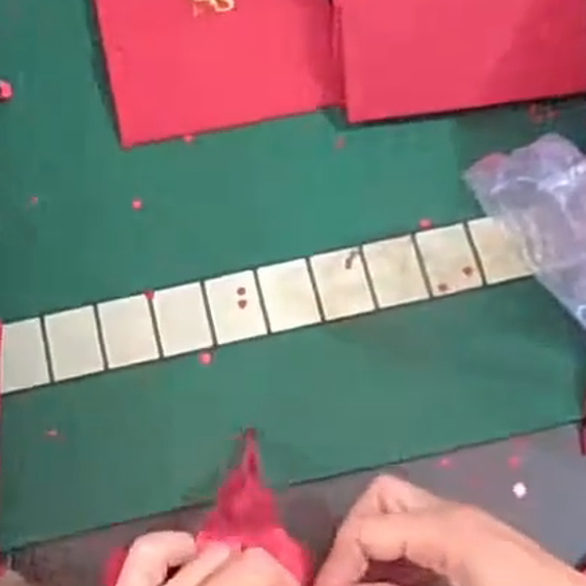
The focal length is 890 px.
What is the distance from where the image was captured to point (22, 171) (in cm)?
52.8

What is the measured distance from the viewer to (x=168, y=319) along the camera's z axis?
49.6 cm

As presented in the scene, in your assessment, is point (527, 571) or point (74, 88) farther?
point (74, 88)

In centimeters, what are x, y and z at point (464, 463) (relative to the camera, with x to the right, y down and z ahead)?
(8.9, 9.0, 47.6)

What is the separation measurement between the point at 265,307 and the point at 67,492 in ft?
0.49

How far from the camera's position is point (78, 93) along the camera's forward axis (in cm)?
54.1

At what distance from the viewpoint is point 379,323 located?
0.50 m

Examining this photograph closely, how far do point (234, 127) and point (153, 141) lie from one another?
0.05 metres

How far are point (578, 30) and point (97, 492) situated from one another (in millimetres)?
369

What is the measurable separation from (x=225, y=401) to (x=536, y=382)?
0.17m

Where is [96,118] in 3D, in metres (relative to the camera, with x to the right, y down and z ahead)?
(-0.121, -0.106, 0.538)

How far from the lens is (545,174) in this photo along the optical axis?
37.8 centimetres

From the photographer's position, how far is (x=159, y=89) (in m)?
0.53

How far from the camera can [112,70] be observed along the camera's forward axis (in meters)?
0.53

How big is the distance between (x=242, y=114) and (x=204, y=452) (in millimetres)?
200

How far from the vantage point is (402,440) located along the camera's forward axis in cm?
49.0

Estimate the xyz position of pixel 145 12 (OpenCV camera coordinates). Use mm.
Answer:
(-91, -171, 541)

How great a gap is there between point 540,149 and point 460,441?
0.17 metres

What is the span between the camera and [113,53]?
1.741 feet
